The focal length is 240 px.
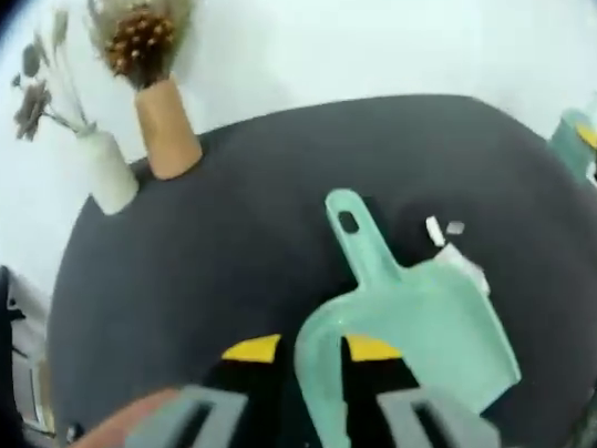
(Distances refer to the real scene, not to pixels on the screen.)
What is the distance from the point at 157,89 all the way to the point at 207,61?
159 millimetres

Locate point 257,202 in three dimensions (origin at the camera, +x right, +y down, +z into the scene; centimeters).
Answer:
(-4.4, -2.3, 25.0)

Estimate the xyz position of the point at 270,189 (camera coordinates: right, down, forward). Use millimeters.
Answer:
(-32, -40, 263)

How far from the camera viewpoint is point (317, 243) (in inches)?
7.98

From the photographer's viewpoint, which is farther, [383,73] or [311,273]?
[383,73]

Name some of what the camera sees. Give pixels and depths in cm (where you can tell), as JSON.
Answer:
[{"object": "white wall", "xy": [391, 23]}, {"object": "bigger white scrap", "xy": [463, 264]}, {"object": "tan vase", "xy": [166, 129], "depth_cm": 26.5}, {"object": "green dustpan", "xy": [413, 328], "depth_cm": 12.2}, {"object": "white vase", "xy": [111, 171]}, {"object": "dark worktop", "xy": [225, 256], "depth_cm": 20.3}]

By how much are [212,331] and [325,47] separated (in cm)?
51.3

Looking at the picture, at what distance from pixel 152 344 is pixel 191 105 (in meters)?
0.409

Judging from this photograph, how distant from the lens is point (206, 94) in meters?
0.375

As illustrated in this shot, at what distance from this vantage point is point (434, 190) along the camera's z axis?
0.777 feet

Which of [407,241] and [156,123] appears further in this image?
[156,123]

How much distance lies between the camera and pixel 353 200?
6.90 inches

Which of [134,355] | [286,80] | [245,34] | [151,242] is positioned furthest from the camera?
[286,80]

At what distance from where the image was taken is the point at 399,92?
0.509 m

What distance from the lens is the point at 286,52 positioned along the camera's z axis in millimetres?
369

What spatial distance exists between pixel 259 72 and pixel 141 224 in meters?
0.345

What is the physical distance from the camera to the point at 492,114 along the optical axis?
0.450 m

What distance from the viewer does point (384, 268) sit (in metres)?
0.145
